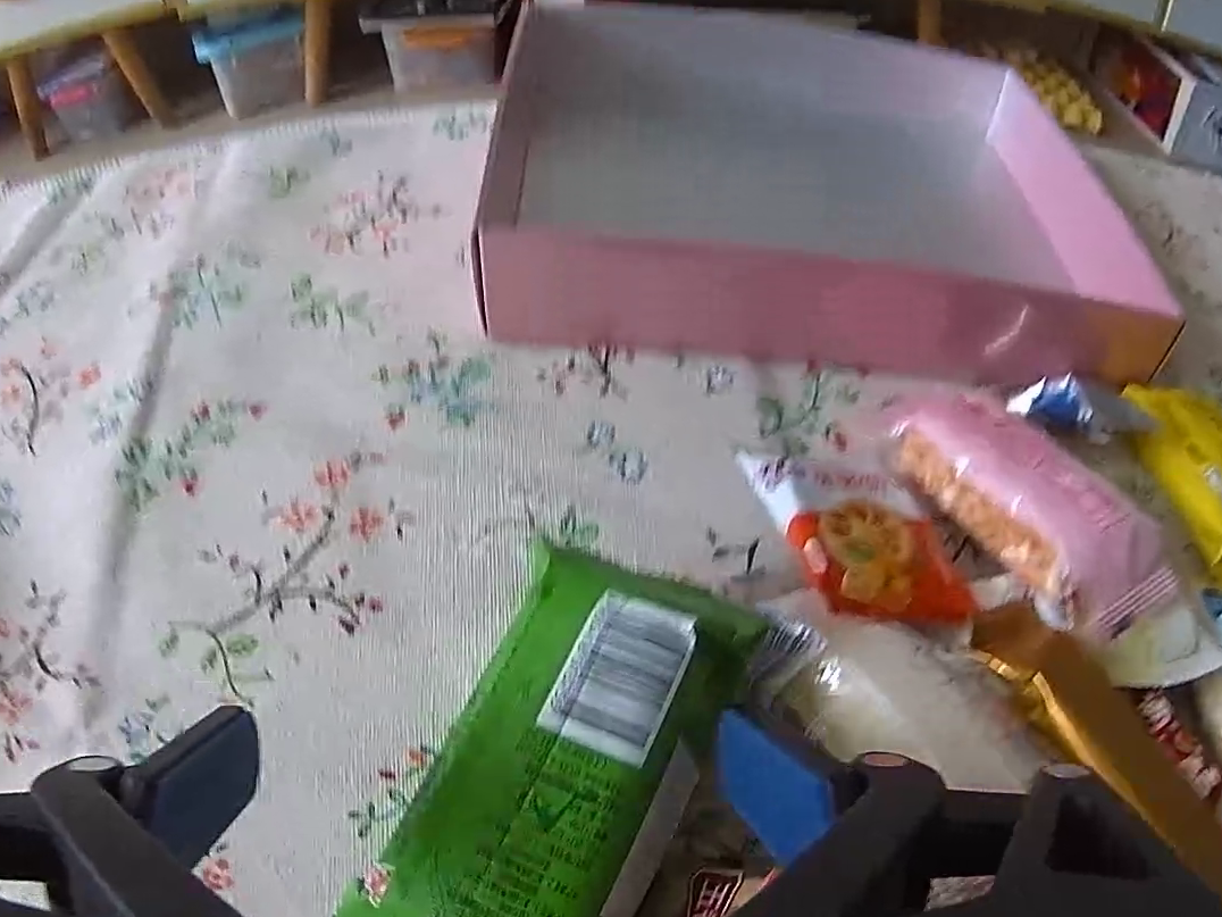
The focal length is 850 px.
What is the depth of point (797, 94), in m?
0.347
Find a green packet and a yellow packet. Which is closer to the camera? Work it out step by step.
Green packet: at (509, 848), depth ≈ 14.1 cm
Yellow packet: at (1197, 438), depth ≈ 20.6 cm
Depths: 14.1 < 20.6
Answer: green packet
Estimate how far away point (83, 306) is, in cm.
30.1
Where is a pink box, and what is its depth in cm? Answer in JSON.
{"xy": [705, 181], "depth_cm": 31.9}
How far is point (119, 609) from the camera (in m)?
0.221
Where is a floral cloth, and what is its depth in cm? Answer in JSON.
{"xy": [182, 432], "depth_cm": 25.7}
